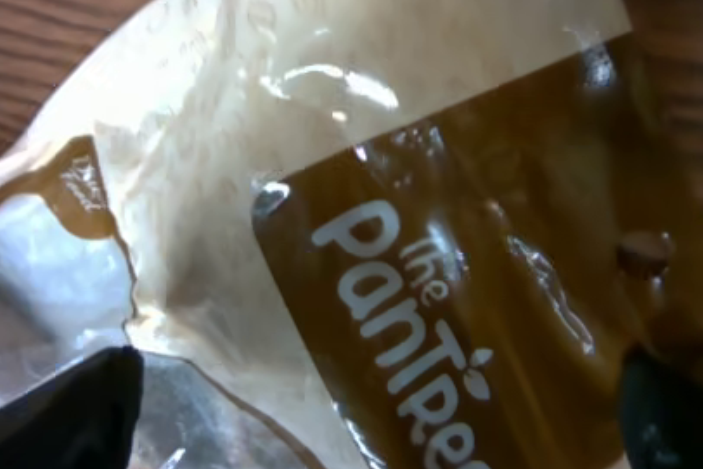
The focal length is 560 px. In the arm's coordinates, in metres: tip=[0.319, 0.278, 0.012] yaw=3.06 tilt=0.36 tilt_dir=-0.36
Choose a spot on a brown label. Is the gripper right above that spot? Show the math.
Brown label: pixel (440, 237)
Where the gripper would land: (381, 380)
Offset right in the picture ≈ 0.008 m
Offset up in the picture ≈ 0.026 m
Picture right, in the arm's axes = (cos(yaw), sin(yaw)) = (cos(3.06), sin(3.06)) = (-0.997, 0.082)
Picture up, in the arm's axes = (-sin(yaw), cos(yaw)) = (-0.082, -0.997)
Move = offset right × picture right + offset up × picture up = 0.008 × (-0.997, 0.082) + 0.026 × (-0.082, -0.997) = (-0.010, -0.025) m
New position = tip + move = (0.319, 0.278) + (-0.010, -0.025) = (0.309, 0.253) m
Distance to move = √((-0.010)² + (-0.025)²) = 0.027 m
Lined up (within 0.02 m)? 0.027 ≥ 0.02, so no
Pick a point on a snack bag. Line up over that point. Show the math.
Snack bag: pixel (343, 177)
Where the gripper would land: (381, 380)
Offset right in the picture ≈ -0.008 m
Offset up in the picture ≈ 0.034 m
Picture right, in the arm's axes = (cos(yaw), sin(yaw)) = (cos(3.06), sin(3.06)) = (-0.997, 0.082)
Picture up, in the arm's axes = (-sin(yaw), cos(yaw)) = (-0.082, -0.997)
Move = offset right × picture right + offset up × picture up = -0.008 × (-0.997, 0.082) + 0.034 × (-0.082, -0.997) = (0.005, -0.035) m
New position = tip + move = (0.319, 0.278) + (0.005, -0.035) = (0.324, 0.243) m
Distance to move = √(0.005² + (-0.035)²) = 0.035 m
Lined up before moving (within 0.02 m)? 0.035 ≥ 0.02, so no
